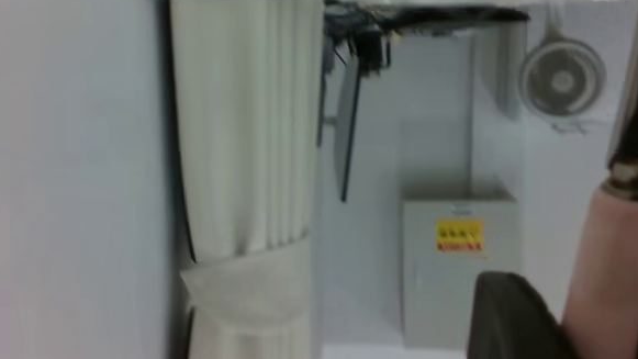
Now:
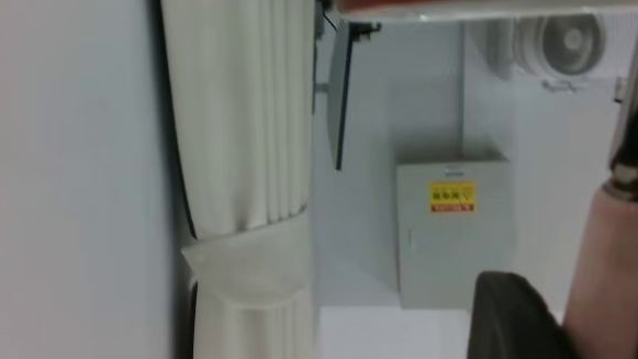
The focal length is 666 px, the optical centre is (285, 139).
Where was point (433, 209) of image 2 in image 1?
[439, 247]
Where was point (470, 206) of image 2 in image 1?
[477, 246]
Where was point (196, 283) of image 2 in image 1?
[193, 308]
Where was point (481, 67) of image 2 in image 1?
[490, 107]
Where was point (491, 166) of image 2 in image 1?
[499, 205]
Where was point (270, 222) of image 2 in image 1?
[270, 247]
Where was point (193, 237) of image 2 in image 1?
[193, 260]
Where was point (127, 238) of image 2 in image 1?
[127, 256]
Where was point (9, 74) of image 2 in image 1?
[17, 86]
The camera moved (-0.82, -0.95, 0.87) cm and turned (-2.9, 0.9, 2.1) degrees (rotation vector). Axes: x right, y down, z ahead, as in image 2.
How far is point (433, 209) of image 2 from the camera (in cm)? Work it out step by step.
Same point in image 1: (439, 247)
Lens distortion: small
Without the rotation = (439, 247) rotated by (2.9, -0.9, -2.1) degrees = (430, 207)
Disparity in x = 430 - 433 = -3 px, too small to triangulate
Depth ≈ 276.1 cm
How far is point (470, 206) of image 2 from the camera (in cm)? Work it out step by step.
Same point in image 1: (477, 246)
Lens distortion: small
Without the rotation = (477, 246) rotated by (2.9, -0.9, -2.1) degrees = (468, 204)
Disparity in x = 468 - 470 = -2 px, too small to triangulate
Depth ≈ 272.9 cm
